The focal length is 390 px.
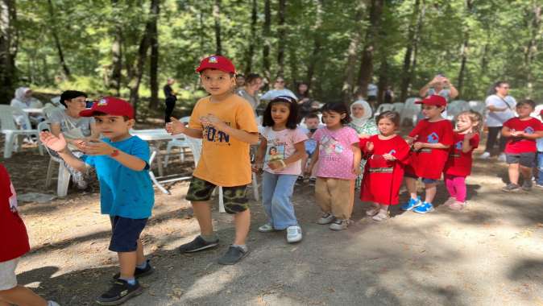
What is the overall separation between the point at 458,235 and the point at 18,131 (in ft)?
26.1

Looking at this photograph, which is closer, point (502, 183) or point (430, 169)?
point (430, 169)

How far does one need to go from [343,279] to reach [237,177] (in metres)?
1.21

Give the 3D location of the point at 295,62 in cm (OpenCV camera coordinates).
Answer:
(121, -460, 1973)

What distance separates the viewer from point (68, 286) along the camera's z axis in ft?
10.1

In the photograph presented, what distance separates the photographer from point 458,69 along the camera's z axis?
91.2 feet

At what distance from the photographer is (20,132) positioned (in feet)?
25.3

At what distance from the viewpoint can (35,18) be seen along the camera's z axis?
15766mm

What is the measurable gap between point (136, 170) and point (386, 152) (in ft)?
9.64

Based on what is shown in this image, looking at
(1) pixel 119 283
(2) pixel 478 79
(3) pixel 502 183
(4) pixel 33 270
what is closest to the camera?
(1) pixel 119 283

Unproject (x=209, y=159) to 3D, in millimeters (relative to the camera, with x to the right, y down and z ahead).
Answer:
(-529, 59, 3334)

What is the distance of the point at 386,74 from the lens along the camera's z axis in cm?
1970

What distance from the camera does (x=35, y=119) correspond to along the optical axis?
9.45m

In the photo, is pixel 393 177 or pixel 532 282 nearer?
pixel 532 282

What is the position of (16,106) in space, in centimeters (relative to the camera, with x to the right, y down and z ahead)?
(-586, -106, 892)

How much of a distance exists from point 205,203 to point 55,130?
72.0 inches

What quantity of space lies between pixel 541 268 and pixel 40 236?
4.91m

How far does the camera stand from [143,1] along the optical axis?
11305mm

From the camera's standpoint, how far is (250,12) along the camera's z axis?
59.6 feet

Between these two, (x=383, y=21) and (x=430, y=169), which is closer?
(x=430, y=169)

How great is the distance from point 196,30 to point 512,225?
1421cm

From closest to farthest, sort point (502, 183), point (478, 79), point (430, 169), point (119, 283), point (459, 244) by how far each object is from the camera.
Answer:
point (119, 283) → point (459, 244) → point (430, 169) → point (502, 183) → point (478, 79)

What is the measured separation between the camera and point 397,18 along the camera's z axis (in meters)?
16.2
